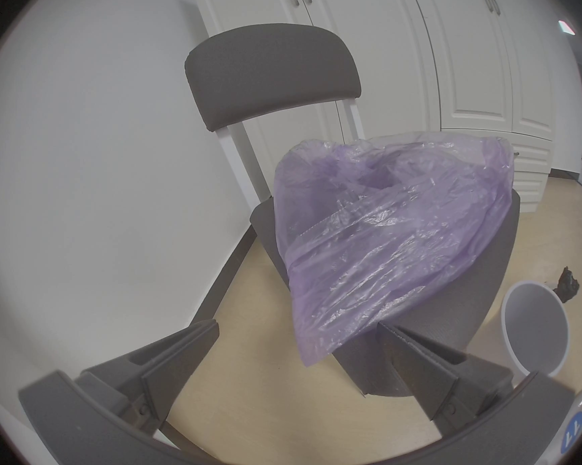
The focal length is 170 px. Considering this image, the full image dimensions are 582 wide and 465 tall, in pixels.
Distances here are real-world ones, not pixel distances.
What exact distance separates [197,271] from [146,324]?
0.288 meters

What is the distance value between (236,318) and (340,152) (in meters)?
0.684

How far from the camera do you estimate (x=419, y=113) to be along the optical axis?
1.565 feet

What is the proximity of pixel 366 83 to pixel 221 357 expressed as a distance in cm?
111.4

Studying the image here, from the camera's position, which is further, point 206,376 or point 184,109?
point 184,109

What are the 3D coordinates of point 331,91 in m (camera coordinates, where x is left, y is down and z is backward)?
(-0.091, -0.325, -0.331)

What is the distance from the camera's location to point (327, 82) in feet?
1.027

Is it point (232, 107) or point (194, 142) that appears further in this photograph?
point (194, 142)

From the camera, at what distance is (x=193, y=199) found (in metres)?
0.679

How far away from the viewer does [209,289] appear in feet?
2.285

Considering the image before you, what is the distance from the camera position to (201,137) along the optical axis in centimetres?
72.1

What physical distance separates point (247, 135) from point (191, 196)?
36.3cm

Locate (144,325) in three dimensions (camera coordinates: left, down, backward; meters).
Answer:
(0.474, 0.296, -0.417)

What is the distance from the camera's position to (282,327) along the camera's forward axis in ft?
1.844

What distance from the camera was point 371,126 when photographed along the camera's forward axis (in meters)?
0.569

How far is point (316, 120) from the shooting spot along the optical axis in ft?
1.999

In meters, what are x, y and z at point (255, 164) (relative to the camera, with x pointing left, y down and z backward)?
(0.184, -0.352, -0.864)

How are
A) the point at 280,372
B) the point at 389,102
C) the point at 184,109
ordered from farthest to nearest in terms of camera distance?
the point at 184,109 > the point at 389,102 > the point at 280,372

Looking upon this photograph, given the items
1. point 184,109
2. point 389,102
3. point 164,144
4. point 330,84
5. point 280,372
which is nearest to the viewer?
point 330,84

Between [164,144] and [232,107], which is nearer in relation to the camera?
[232,107]

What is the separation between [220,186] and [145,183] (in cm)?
38.6

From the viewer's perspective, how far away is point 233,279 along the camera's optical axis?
2.753ft

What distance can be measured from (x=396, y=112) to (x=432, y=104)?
151 mm
